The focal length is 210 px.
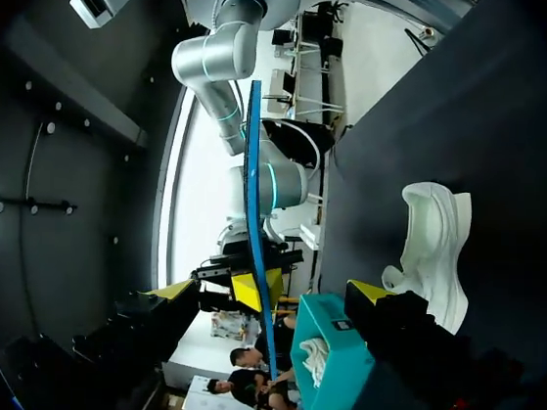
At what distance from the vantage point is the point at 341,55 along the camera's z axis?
8.872 feet

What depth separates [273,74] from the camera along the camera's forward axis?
3.246 meters

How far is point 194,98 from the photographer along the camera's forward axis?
10.474ft

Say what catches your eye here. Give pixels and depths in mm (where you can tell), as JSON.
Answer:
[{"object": "shoe", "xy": [435, 250], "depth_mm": 208}, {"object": "insole", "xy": [253, 210]}]

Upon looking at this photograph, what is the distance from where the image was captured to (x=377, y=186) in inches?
20.97

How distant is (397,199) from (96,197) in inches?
124.47

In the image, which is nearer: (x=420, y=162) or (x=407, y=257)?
(x=407, y=257)

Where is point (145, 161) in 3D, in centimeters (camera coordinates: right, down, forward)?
(-200.9, -67.8, 274.9)

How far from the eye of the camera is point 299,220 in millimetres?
3234

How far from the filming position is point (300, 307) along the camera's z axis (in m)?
0.716

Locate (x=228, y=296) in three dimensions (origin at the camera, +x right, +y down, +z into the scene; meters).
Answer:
(-0.530, 1.085, 2.231)

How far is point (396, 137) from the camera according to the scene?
43.6 centimetres

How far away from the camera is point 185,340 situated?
3.036 meters

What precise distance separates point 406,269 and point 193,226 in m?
3.234

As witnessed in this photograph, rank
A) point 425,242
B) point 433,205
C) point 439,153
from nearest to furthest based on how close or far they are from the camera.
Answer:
1. point 433,205
2. point 425,242
3. point 439,153

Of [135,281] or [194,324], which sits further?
[194,324]

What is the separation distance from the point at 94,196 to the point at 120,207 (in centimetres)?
65.8

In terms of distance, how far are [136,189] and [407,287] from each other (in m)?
3.434
